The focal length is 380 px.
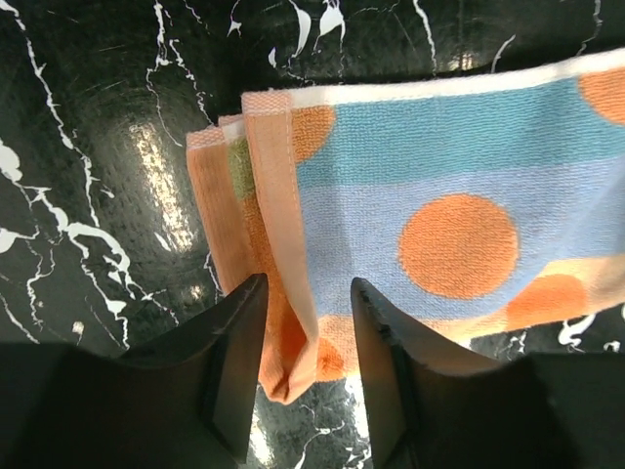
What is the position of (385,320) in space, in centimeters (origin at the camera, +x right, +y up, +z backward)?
(1.8, -2.1, -9.7)

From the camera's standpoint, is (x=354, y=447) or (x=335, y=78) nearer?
(x=335, y=78)

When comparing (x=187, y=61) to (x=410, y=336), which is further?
(x=187, y=61)

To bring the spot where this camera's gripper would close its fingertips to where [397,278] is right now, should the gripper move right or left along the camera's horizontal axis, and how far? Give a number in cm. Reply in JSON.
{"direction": "right", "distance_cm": 3.9}

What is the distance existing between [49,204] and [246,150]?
0.081 metres

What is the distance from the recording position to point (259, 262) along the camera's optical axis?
6.16 inches

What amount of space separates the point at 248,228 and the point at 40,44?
9.1 centimetres

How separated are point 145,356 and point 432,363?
5.3 cm

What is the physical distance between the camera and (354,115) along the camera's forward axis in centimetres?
13.6

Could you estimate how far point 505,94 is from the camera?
137 mm

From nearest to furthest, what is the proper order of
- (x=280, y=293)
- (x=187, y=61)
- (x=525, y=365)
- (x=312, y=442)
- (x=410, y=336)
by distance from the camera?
1. (x=525, y=365)
2. (x=410, y=336)
3. (x=187, y=61)
4. (x=280, y=293)
5. (x=312, y=442)

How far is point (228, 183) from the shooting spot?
0.460 ft

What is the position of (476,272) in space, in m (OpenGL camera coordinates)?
(0.071, -0.015, -0.167)

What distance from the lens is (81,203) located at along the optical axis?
0.148 m

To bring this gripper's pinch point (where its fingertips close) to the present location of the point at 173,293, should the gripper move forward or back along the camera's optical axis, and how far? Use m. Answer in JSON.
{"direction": "forward", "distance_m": 0.022}

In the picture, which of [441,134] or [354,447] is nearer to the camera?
[441,134]

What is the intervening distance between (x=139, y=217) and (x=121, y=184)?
15 mm

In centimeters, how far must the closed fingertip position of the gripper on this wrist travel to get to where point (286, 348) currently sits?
3.5

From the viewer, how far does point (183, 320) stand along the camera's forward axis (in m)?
0.178

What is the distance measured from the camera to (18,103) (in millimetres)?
130

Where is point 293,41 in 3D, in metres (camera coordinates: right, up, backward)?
(-0.007, 0.070, -0.135)

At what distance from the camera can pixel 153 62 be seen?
0.430 feet

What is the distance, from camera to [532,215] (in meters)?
0.156

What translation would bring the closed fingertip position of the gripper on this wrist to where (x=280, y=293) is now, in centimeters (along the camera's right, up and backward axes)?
(-1.2, -0.4, -1.1)

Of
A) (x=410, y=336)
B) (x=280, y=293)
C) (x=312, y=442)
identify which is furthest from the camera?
(x=312, y=442)

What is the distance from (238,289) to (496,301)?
0.402 feet
